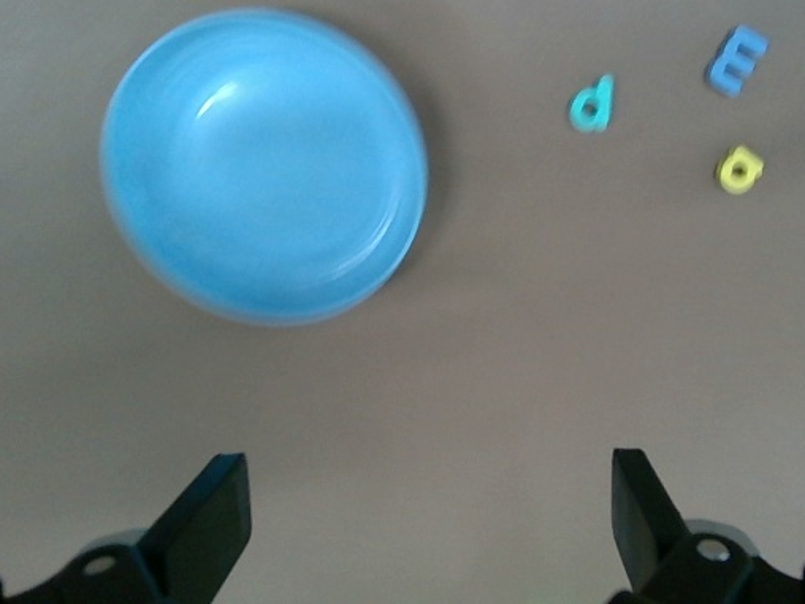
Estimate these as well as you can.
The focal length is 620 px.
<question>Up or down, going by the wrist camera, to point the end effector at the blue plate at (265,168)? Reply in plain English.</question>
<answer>Up.</answer>
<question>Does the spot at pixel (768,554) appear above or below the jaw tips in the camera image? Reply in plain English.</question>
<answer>In the camera image, the spot at pixel (768,554) is below the jaw tips.</answer>
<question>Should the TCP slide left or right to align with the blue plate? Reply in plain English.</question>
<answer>Left!</answer>
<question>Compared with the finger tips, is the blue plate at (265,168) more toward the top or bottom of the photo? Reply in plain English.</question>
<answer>The blue plate at (265,168) is nearer the top of the photo than the finger tips.</answer>
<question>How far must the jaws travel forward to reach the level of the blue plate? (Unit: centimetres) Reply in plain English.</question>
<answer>24.5 cm or so.</answer>
